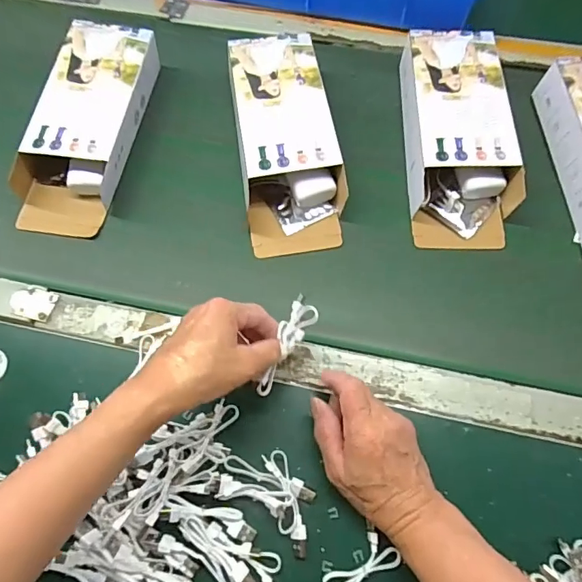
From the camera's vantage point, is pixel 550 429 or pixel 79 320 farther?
pixel 79 320

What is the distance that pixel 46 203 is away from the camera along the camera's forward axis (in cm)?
50.7

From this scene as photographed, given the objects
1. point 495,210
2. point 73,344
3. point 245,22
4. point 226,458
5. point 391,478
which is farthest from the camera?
point 245,22

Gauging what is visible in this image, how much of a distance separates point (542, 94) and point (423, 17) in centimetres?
17.0

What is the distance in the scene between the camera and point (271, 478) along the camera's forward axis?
0.382m

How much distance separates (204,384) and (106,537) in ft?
0.511

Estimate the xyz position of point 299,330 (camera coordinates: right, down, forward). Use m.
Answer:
(0.007, 0.034, 0.395)

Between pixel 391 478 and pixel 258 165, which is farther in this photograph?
pixel 258 165

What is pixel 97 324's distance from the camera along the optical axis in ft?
1.488

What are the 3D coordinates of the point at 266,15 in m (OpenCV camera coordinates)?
(-0.034, -0.376, 0.631)

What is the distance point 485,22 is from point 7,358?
31.49 inches

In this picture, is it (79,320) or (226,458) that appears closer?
(226,458)

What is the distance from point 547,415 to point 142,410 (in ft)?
1.125

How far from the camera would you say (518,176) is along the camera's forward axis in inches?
18.25

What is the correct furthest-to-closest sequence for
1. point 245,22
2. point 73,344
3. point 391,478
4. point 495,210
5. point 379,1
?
1. point 245,22
2. point 379,1
3. point 495,210
4. point 73,344
5. point 391,478

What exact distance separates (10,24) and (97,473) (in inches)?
27.65

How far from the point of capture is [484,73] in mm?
502

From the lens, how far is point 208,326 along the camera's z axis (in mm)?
333

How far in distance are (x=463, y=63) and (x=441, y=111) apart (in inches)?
2.94

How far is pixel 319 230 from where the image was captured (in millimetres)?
497

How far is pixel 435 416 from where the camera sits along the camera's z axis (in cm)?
41.1

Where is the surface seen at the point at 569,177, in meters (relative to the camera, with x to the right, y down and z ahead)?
(0.295, -0.120, 0.490)

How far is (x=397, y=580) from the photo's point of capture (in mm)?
363
